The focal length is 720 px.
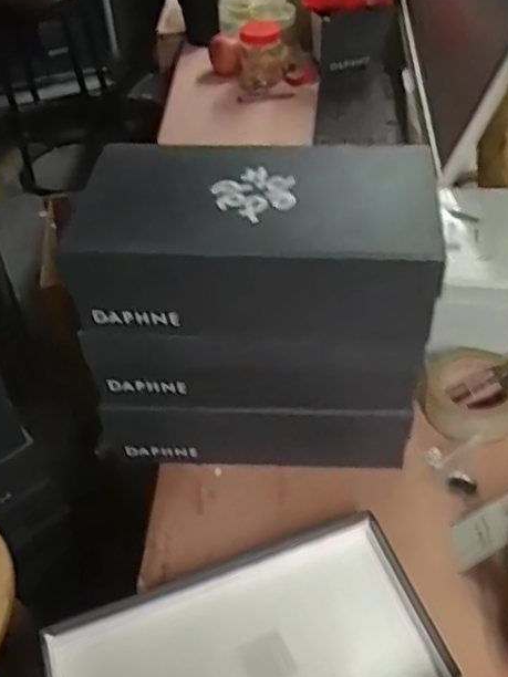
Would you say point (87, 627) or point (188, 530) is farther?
point (188, 530)

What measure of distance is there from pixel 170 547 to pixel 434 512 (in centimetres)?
25.2

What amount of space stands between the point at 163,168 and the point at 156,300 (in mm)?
117

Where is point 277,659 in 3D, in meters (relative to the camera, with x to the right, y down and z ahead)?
(0.020, 0.272, 0.617)

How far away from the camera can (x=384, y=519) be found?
69.6cm

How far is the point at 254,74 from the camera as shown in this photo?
1.35m

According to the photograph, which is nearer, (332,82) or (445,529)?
(445,529)

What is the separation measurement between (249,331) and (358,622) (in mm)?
262

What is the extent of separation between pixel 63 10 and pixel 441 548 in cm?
185.2

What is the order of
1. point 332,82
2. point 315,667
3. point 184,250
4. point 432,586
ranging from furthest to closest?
1. point 332,82
2. point 432,586
3. point 315,667
4. point 184,250

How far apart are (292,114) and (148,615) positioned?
38.67 inches

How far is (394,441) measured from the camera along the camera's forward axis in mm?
731

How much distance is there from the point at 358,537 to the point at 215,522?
0.471 ft

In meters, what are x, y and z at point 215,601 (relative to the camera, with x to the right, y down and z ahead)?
(-0.034, 0.230, 0.638)

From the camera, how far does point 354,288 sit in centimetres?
57.1

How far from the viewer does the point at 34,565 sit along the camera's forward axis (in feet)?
3.88

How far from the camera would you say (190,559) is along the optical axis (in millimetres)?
692

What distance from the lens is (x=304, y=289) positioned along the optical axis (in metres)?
0.57

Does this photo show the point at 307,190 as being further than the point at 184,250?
Yes

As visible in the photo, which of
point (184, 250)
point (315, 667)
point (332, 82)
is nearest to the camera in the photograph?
point (184, 250)

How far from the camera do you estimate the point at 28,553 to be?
1171 mm

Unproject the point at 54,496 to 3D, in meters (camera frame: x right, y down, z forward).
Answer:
(-0.314, 0.248, 1.150)

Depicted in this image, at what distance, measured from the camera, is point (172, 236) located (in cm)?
56.3
